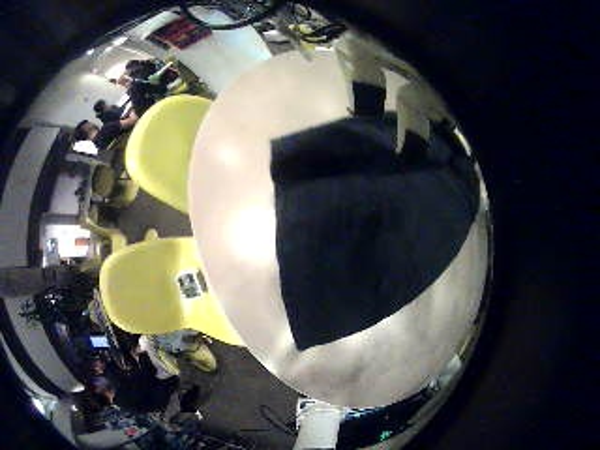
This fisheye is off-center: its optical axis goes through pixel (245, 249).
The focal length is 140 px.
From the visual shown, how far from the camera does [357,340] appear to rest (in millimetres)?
127

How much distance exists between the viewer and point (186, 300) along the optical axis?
2.269 ft

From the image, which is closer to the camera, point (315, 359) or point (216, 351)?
point (315, 359)

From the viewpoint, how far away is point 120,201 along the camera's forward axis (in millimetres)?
1768

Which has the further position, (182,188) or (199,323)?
(199,323)

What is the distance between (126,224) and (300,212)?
305.2cm

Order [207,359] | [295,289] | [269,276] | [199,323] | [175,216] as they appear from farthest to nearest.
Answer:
[175,216], [207,359], [199,323], [269,276], [295,289]

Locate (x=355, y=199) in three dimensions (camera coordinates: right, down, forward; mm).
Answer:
(108, -49, 110)

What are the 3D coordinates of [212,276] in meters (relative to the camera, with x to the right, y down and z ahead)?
(-0.051, 0.044, 0.221)

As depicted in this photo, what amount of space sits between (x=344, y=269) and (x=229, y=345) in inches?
53.98

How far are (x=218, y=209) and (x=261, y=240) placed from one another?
0.09 m

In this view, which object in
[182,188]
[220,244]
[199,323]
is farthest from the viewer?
[199,323]

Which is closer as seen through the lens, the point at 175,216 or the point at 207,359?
the point at 207,359

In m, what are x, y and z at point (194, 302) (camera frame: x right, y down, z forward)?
(-0.258, 0.273, 0.667)

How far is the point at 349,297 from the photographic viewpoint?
0.376ft

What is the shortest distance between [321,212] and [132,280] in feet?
2.33

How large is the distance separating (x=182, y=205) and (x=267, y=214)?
29.3 cm

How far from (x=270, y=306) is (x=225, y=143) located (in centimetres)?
27.4

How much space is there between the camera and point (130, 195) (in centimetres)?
184.5

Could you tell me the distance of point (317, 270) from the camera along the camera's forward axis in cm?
12.7

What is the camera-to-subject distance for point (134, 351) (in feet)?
2.61

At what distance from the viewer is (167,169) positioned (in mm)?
326

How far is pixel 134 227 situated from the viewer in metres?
1.96
